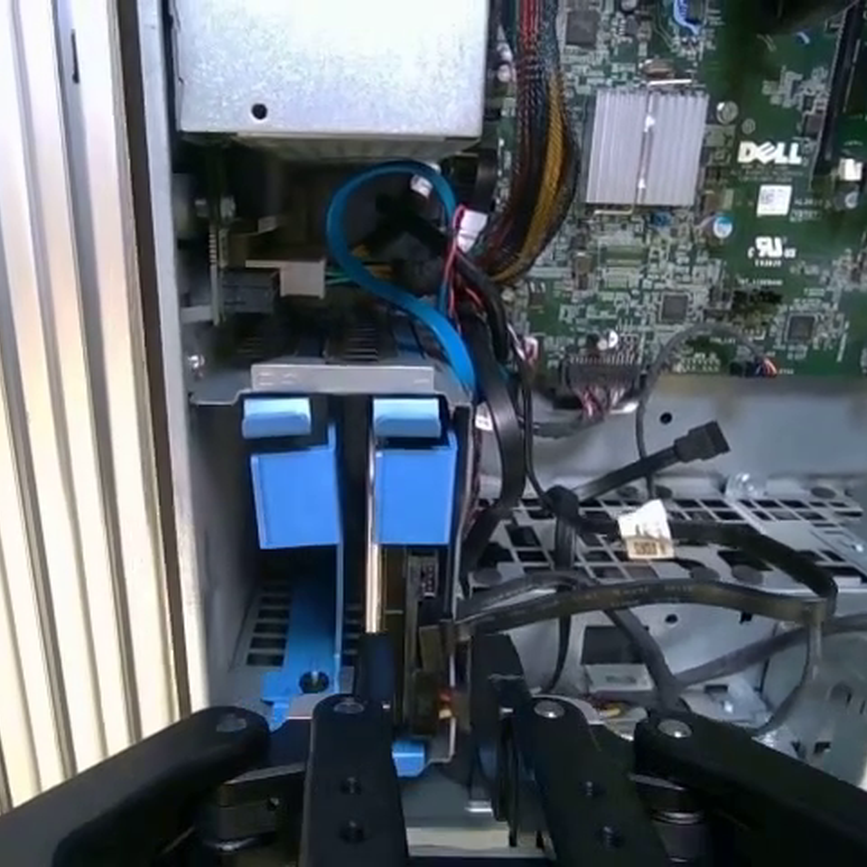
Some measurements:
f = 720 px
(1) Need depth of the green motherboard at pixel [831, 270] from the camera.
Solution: 30.1 centimeters.
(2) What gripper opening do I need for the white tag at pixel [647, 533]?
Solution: 1.2 centimeters.
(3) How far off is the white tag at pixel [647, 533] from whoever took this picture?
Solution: 20.0 centimeters.
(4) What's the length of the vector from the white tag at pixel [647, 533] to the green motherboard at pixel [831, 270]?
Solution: 18.5 centimeters.
